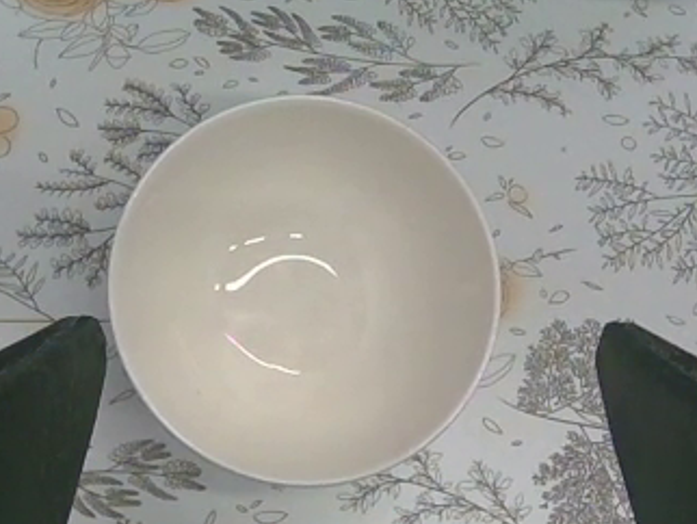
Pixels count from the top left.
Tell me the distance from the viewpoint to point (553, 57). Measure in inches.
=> 13.9 in
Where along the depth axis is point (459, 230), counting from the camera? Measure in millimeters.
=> 270 mm
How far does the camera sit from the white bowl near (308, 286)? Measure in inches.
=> 12.4 in
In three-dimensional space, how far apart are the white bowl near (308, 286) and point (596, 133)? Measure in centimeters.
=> 13.7 cm
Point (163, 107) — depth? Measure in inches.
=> 12.7 in
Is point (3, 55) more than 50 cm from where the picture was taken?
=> no
